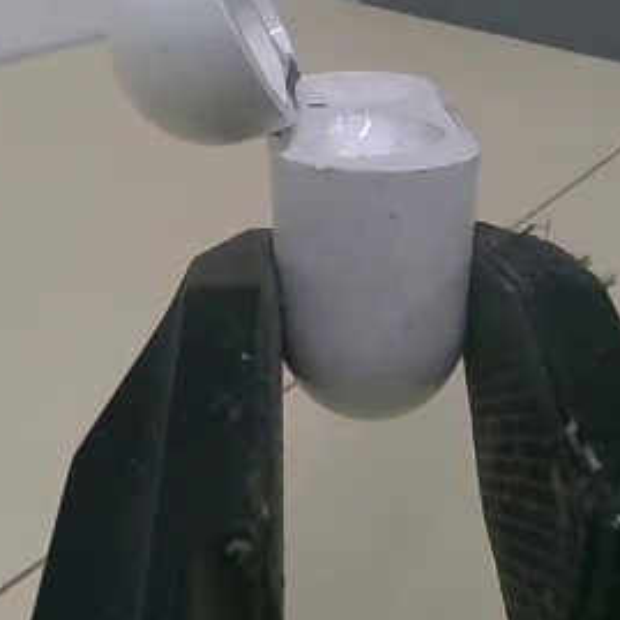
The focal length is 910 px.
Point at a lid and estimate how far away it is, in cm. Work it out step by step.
Position in the image: (197, 38)
Edges: (115, 70), (277, 16)
Apparent size = √((277 - 115)² + (70 - 16)²) = 171 px
Actual size ≈ 1.6 cm
Depth = focal length × actual size / apparent size = 910 × 1.6 / 171 = 8.5 cm
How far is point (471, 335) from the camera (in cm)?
8.7
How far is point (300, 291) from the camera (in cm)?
8.5
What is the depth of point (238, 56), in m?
0.079
